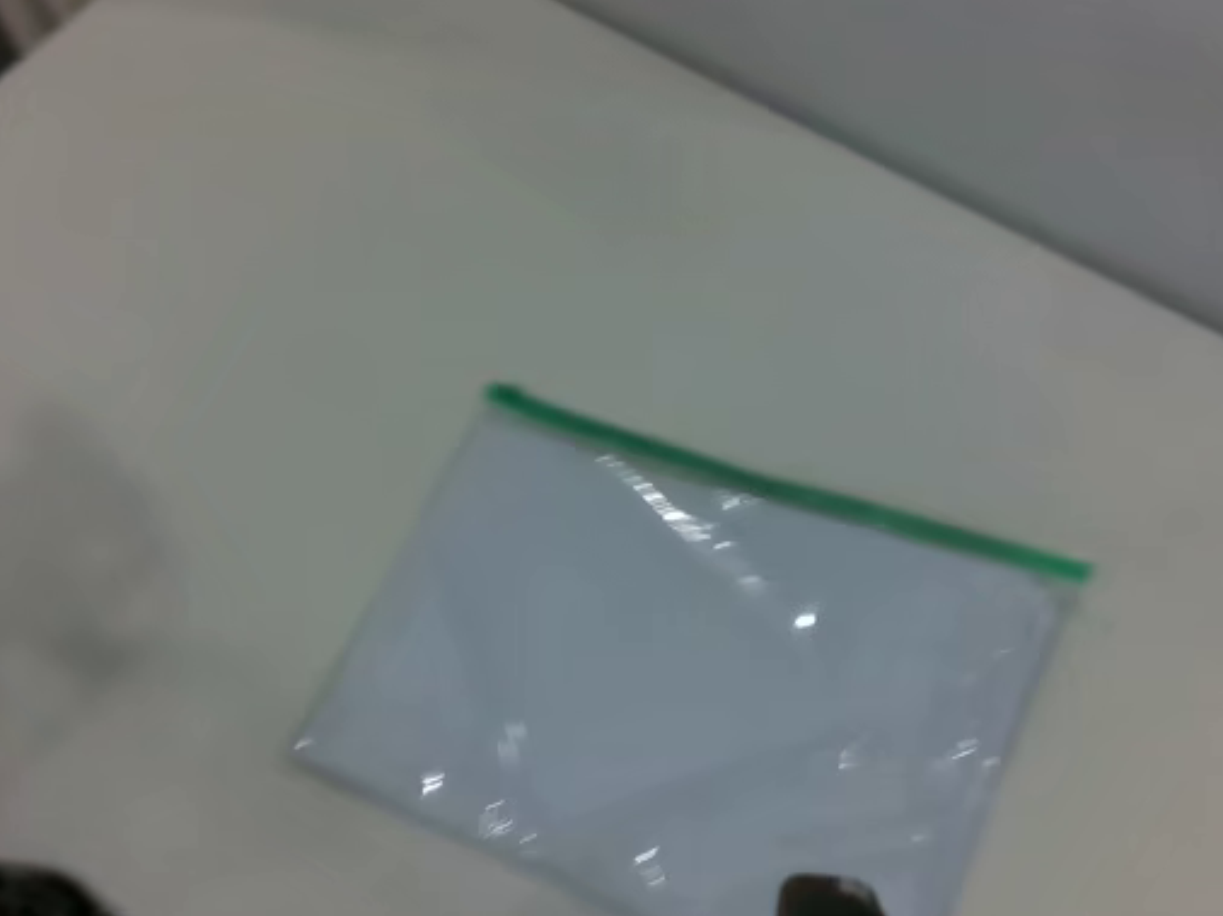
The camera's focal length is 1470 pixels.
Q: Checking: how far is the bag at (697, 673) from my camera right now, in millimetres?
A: 703
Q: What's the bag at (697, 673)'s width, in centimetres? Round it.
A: 31
